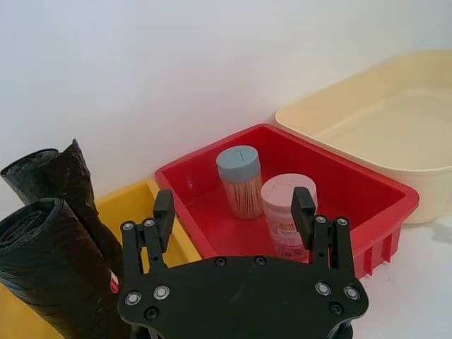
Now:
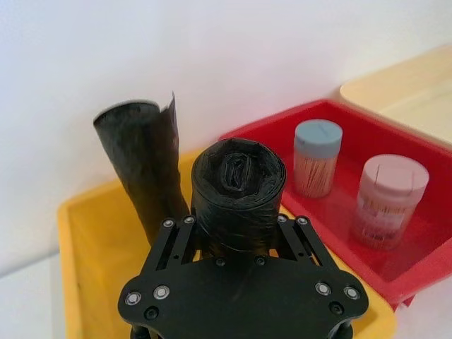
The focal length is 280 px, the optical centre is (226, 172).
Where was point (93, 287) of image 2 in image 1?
[21, 317]
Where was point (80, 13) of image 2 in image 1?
[5, 81]
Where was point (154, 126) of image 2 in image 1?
[47, 170]
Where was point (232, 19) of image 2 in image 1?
[148, 66]
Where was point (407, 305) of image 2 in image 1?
hidden
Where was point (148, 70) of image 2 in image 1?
[77, 119]
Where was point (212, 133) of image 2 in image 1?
[151, 167]
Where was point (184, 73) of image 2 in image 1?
[112, 117]
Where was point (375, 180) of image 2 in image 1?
[266, 200]
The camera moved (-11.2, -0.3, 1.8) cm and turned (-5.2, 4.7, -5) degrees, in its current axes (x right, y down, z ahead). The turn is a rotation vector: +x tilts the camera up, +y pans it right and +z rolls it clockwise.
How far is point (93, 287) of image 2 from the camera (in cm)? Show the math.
In image 1: (21, 317)
Lens distortion: small
Without the rotation = (21, 317) rotated by (5.2, -4.7, 5) degrees = (-19, 275)
Parallax in x = -19 - 93 = -112 px
Pixels from centre = -19 - 226 = -245 px
Depth = (focal length · move right - pixels from centre · move ahead) / parallax = (280 · (-11.2) - (-245) · 1.8) / (-112) = (-3136 - (-441)) / (-112) = -2695 / (-112) = 24.1 cm
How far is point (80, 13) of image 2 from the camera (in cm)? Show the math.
In image 1: (5, 81)
Lens distortion: small
Without the rotation = (5, 81) rotated by (5.2, -4.7, 5) degrees = (-34, 21)
Parallax in x = -34 - 80 = -114 px
Pixels from centre = -34 - 226 = -260 px
Depth = (focal length · move right - pixels from centre · move ahead) / parallax = (280 · (-11.2) - (-260) · 1.8) / (-114) = (-3136 - (-468)) / (-114) = -2668 / (-114) = 23.4 cm
